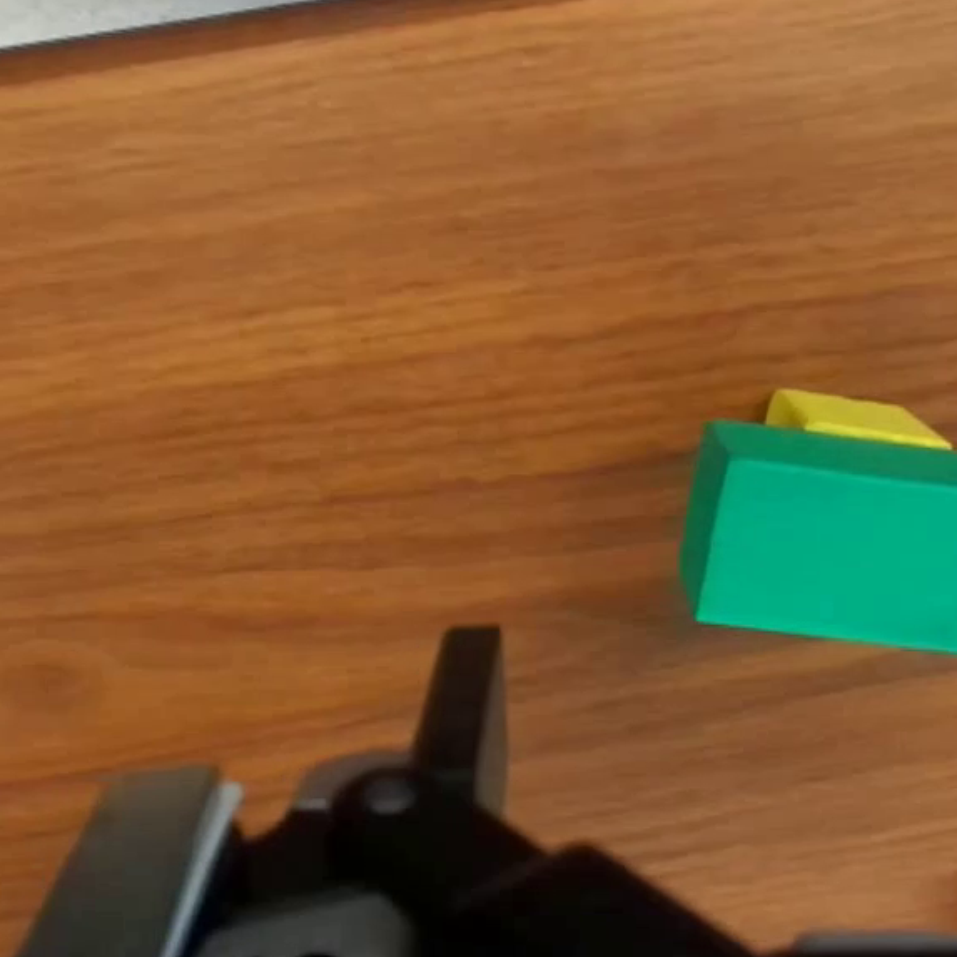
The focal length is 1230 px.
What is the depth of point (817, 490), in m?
0.198
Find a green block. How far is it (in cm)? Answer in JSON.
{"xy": [884, 551], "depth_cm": 20.1}
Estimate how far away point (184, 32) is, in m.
0.233
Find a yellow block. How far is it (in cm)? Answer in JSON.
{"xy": [852, 416], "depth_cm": 23.6}
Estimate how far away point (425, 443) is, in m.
0.252
